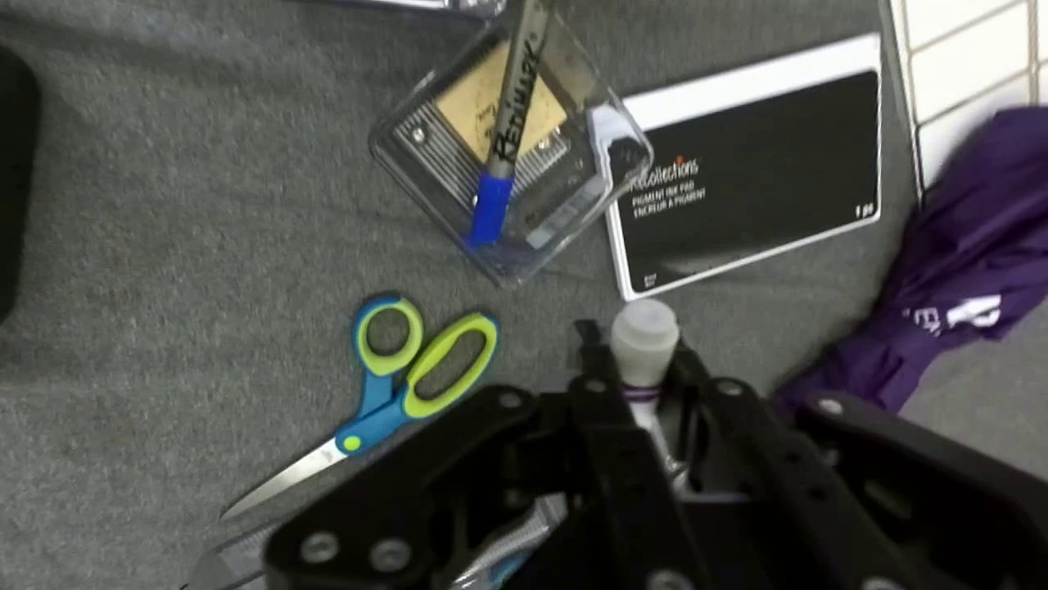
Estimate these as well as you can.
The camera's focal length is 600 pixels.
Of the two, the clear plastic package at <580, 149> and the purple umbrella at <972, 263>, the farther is the purple umbrella.
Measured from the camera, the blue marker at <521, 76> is twenty-six centimetres away.
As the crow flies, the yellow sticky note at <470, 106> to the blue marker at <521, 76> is four centimetres.
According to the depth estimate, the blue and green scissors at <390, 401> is thirty-seven centimetres from the camera.
